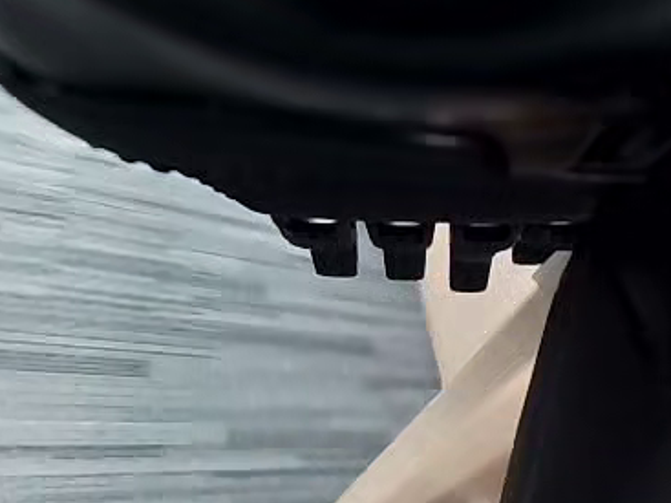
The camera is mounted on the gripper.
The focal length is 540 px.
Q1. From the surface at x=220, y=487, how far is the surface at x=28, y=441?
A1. ~21.4 centimeters.

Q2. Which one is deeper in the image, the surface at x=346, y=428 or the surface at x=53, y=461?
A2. The surface at x=346, y=428.

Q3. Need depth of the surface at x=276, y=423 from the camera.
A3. ~78.8 centimeters.

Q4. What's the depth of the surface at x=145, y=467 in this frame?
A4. ~69.4 centimeters.

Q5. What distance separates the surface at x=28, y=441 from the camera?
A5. ~67.7 centimeters.

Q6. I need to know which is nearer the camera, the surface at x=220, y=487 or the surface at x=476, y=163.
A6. The surface at x=476, y=163.

